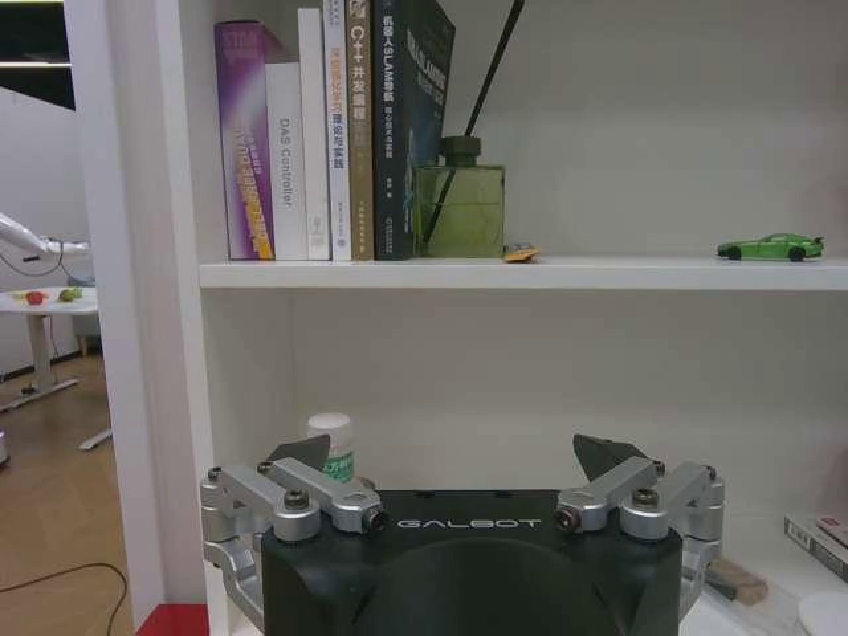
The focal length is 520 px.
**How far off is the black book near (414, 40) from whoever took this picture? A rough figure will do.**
Roughly 0.47 m.

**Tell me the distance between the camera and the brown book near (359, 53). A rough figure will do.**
It's 0.43 m away.

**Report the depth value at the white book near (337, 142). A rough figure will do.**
Roughly 0.45 m from the viewpoint.

